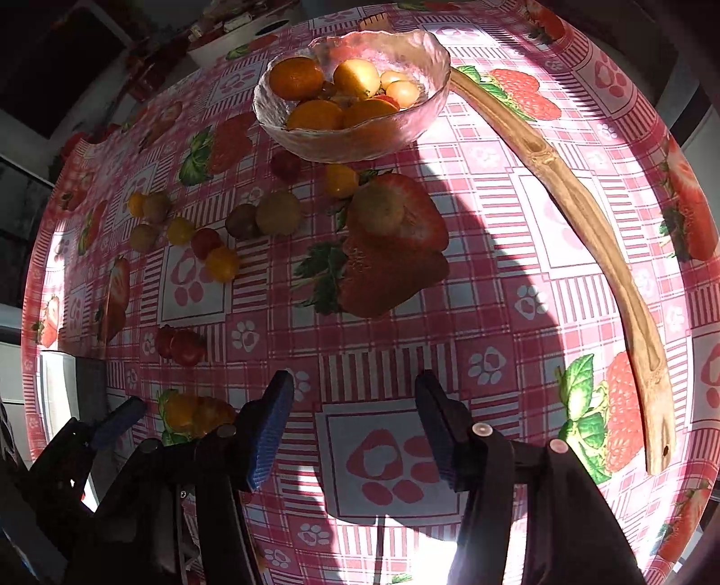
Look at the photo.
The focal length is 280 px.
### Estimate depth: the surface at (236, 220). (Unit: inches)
5.8 inches

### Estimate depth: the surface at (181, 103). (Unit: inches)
9.6 inches

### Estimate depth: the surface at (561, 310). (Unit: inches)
4.5 inches

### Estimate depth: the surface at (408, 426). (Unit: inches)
4.8 inches

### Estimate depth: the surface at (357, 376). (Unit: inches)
5.2 inches

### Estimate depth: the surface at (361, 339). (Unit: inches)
5.3 inches

